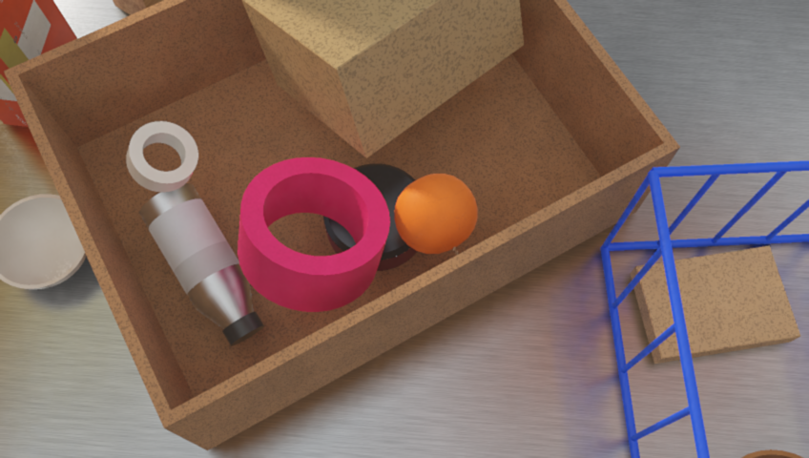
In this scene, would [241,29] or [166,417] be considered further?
[241,29]

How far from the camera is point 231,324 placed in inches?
24.46

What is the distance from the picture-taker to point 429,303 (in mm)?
591

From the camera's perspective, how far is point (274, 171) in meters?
0.60

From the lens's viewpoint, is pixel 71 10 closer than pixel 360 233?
No

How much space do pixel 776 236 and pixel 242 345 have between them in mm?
448

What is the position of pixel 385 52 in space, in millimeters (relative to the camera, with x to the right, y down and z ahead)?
(-13, -123, 567)

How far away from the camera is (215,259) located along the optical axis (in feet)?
2.04

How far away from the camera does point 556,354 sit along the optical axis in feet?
2.12

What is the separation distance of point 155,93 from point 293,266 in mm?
253

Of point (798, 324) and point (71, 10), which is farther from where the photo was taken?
point (71, 10)

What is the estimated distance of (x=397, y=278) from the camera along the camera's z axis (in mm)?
668

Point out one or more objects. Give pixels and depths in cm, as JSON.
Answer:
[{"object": "bottle", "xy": [202, 260], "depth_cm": 62.0}, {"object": "box", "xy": [718, 303], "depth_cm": 64.2}]

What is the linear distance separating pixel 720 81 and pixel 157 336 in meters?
0.54

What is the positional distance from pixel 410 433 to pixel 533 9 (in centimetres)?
35.5

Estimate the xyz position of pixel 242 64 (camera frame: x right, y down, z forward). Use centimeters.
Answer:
(-14.6, -14.9, 73.5)

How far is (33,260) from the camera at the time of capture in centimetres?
67.3

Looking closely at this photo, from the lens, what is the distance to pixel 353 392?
25.06 inches
